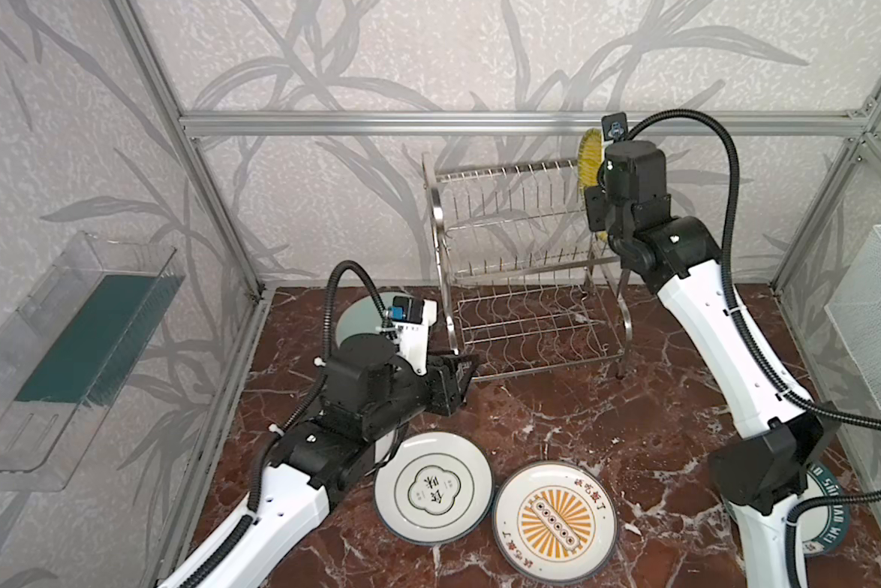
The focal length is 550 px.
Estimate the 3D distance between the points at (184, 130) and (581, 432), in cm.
87.6
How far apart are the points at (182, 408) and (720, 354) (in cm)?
92.7
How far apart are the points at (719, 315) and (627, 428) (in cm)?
48.6
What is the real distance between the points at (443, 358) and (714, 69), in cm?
68.3
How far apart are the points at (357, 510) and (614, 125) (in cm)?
70.1
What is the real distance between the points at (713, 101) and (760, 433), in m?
0.685
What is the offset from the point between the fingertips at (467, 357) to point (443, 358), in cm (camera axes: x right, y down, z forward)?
-2.4, -0.2, -8.1
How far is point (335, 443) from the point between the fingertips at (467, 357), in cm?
24.7
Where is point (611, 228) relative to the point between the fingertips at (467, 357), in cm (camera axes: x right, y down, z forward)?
17.6, -15.6, -10.0
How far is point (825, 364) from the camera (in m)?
1.138
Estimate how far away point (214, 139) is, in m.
1.006
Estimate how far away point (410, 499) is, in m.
0.915
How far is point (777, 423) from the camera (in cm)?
53.0
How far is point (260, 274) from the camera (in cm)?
124.9
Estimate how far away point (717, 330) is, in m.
0.563
